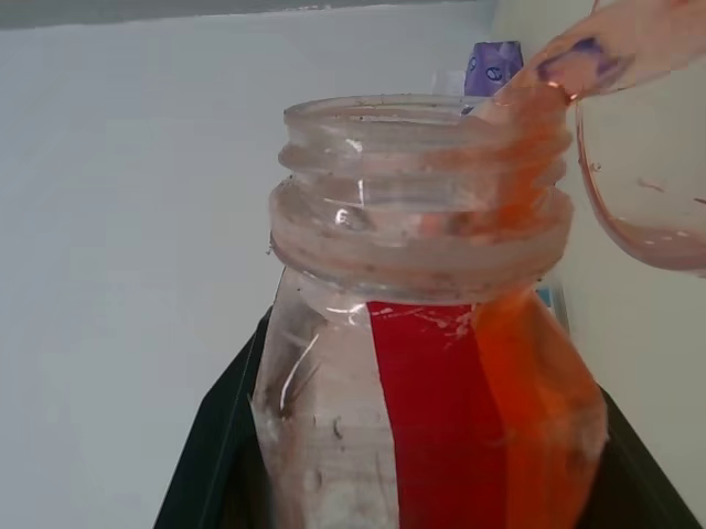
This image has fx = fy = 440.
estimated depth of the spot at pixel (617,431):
0.07m
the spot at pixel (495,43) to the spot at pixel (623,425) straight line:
0.60m
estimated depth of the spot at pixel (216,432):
0.06m
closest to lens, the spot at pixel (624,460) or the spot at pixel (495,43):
the spot at pixel (624,460)
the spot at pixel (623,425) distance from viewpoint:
0.07m
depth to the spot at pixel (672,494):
0.06m
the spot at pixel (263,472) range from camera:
0.06m
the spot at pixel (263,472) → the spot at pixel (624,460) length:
0.06m
